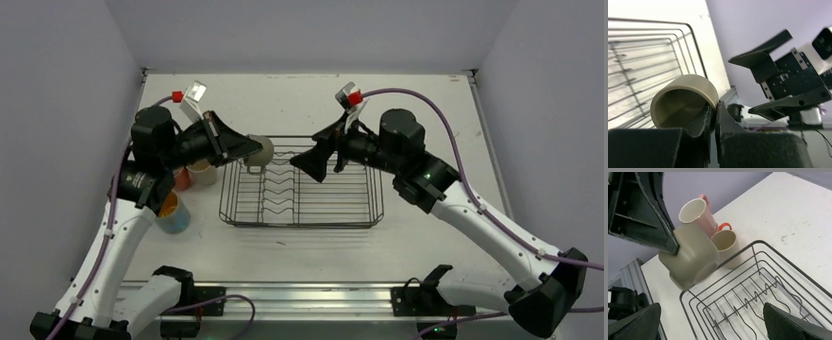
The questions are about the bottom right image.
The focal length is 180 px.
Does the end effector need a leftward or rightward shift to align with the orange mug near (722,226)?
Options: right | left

right

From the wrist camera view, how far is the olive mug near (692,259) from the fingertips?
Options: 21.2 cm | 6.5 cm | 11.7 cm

6.5 cm

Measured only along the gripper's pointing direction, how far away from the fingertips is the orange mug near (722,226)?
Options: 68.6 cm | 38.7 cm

38.7 cm

